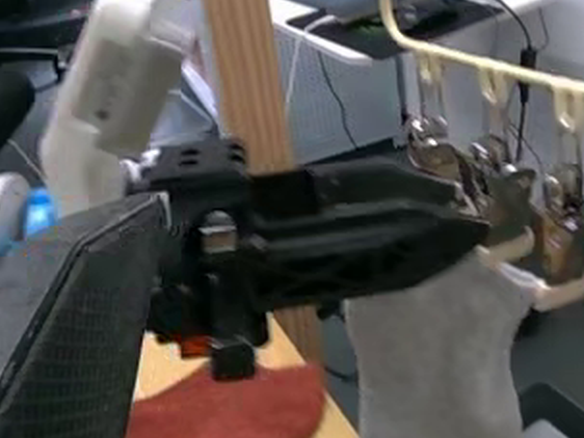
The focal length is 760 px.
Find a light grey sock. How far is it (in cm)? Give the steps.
Position in the image: (440, 427)
Opposite edges: (361, 415), (517, 402)
Size in pixels = sqrt((517 - 361)**2 + (415 - 402)**2) = 157 px
Physical size ~ 7.1 cm
Distance from the camera = focal length * physical size / size in pixels = 760 * 7.1 / 157 = 34.4 cm
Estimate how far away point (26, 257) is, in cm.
7.8
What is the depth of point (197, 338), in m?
0.218
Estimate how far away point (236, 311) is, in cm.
21.2
